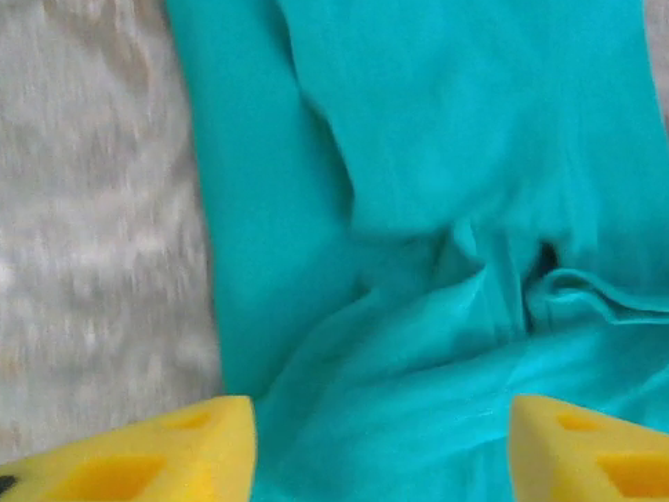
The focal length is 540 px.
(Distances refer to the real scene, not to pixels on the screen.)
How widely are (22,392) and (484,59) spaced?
0.620 ft

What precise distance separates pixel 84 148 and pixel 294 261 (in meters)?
0.073

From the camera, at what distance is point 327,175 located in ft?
0.606

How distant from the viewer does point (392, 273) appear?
0.189 m

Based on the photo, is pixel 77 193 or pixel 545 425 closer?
pixel 545 425

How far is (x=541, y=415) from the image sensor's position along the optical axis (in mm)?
80

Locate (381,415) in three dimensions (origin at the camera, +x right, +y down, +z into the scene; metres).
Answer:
(0.015, 0.052, 0.172)

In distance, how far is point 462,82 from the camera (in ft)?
0.646

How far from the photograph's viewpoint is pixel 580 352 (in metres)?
0.201

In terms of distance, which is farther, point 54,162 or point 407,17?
point 407,17

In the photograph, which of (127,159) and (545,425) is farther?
(127,159)

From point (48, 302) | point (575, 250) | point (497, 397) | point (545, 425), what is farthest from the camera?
point (575, 250)

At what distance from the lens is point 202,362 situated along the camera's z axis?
17.5 centimetres

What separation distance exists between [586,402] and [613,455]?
14.9 cm

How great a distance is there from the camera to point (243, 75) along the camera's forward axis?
0.179m

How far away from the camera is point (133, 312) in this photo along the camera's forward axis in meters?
0.169

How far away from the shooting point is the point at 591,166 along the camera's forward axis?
216 mm

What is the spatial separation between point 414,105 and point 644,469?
0.481 feet

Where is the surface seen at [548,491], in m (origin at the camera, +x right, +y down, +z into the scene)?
(0.029, 0.033, 0.073)

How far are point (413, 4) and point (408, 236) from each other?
0.284 ft

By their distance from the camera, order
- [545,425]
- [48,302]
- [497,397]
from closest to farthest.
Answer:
[545,425] → [48,302] → [497,397]

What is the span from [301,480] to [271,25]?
0.480 ft

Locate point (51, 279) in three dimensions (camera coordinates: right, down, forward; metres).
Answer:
(-0.082, 0.008, 0.163)
